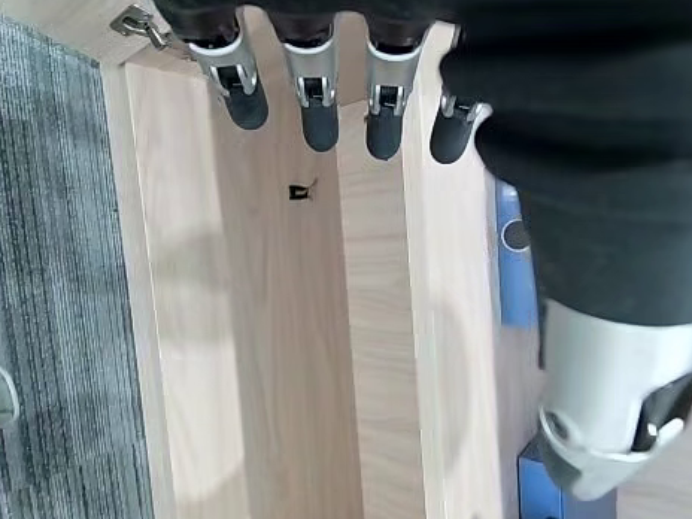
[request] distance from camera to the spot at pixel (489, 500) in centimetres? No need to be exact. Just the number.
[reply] 36
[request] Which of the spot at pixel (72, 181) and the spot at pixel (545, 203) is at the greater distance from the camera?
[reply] spot at pixel (72, 181)
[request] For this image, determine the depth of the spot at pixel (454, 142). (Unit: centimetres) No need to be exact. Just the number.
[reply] 16
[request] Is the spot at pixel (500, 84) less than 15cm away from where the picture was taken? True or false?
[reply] true
